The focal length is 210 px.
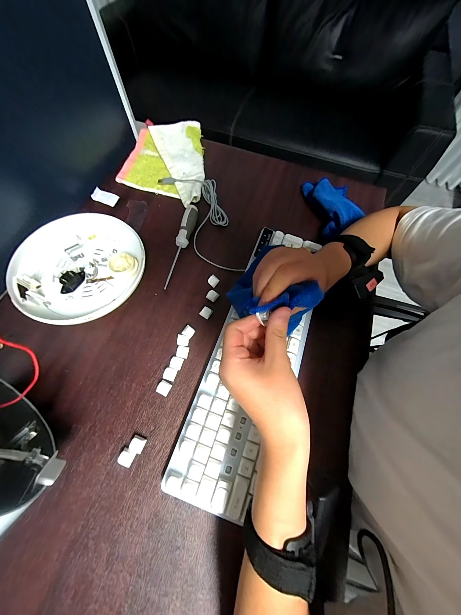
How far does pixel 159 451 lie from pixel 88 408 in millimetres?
118

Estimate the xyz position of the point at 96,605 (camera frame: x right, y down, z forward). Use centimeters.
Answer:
(-14.4, 31.8, 22.7)

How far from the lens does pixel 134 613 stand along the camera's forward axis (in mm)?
225

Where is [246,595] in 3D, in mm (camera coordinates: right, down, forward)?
(13, 234, 173)

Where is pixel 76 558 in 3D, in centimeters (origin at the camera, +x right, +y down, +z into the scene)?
(-17.5, 28.5, 24.1)

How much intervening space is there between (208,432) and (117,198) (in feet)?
1.566

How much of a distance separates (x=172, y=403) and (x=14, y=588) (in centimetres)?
23.7

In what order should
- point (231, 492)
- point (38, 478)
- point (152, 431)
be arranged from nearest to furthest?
point (38, 478) → point (231, 492) → point (152, 431)

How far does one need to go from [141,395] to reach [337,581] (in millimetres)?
307

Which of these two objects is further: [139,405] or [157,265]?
[157,265]

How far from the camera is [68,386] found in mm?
308

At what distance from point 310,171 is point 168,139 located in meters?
0.346

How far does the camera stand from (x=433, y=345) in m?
0.215

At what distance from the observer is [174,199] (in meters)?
0.456

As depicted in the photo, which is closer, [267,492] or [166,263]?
[267,492]

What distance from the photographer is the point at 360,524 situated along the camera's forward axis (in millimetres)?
242

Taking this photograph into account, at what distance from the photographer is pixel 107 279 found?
1.184ft

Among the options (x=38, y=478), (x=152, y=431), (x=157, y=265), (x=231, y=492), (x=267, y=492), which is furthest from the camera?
(x=157, y=265)

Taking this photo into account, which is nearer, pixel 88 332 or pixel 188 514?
pixel 188 514

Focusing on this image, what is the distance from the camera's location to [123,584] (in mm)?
235

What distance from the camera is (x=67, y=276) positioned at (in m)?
0.341

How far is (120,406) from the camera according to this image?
30.0 cm

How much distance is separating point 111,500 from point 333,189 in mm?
642
